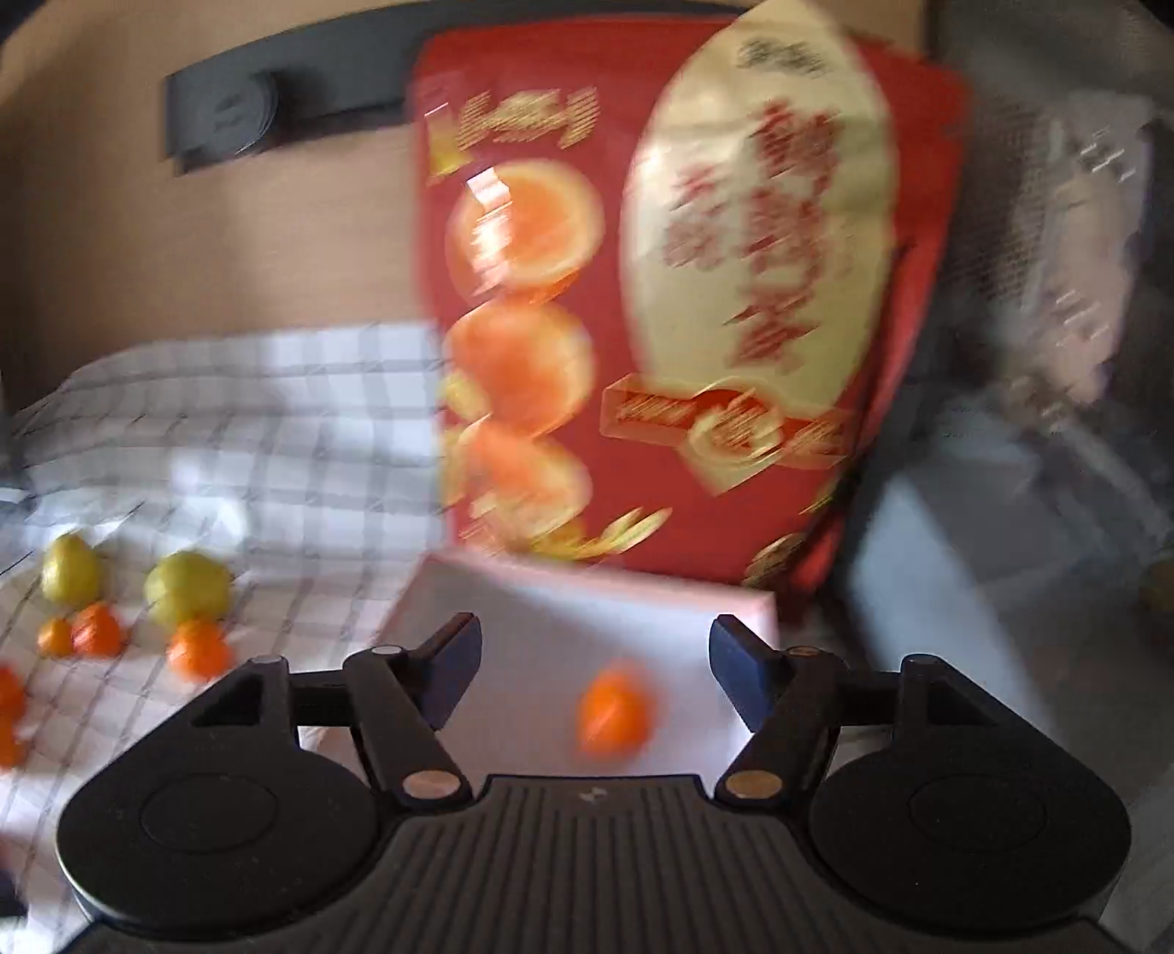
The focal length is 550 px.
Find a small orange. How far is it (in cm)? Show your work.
Pixel: (614, 716)
Edge pixels: (577, 711), (657, 711)
Apparent size = 657 - 577 = 80 px
Physical size ≈ 4.0 cm
Distance from the camera = focal length * physical size / apparent size = 550 * 4.0 / 80 = 27.5 cm
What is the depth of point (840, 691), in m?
0.08
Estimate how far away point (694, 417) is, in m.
0.25
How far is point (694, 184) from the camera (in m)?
0.20
